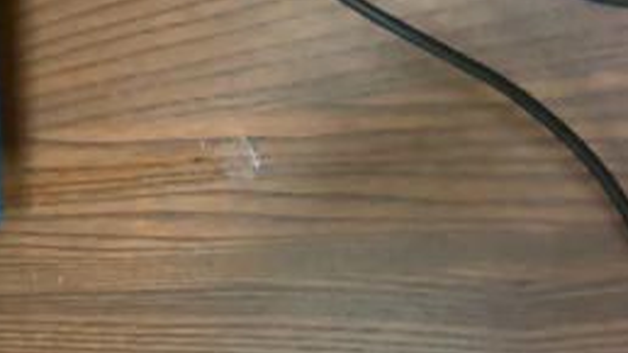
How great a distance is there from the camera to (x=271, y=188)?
1.060 feet

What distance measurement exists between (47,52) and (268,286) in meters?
0.14

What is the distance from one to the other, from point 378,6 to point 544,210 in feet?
0.31

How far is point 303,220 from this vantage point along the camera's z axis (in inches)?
12.73

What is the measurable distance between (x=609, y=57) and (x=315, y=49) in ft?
0.33

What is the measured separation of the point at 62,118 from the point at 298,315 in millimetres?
130

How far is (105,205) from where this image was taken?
1.095ft

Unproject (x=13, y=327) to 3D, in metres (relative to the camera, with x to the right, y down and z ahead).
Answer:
(-0.139, 0.071, 0.349)

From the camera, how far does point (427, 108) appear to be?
0.31 meters

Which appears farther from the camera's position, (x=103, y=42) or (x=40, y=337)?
(x=40, y=337)

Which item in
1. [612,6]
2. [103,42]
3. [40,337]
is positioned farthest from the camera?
[40,337]

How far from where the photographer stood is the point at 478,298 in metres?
0.32

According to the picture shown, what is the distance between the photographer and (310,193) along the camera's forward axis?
32.2 cm

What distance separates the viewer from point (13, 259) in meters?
0.34

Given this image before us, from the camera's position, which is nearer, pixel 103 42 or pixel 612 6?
pixel 612 6

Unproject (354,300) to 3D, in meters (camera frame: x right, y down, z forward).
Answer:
(0.014, 0.049, 0.326)

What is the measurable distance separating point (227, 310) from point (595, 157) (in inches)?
5.86

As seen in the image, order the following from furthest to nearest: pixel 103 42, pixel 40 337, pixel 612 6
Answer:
pixel 40 337
pixel 103 42
pixel 612 6

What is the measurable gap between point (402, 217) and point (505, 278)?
4.3cm

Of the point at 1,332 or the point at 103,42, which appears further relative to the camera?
the point at 1,332

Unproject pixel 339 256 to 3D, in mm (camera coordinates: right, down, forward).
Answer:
(9, 32, 324)

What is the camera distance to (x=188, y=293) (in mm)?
335

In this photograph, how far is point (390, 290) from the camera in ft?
1.06
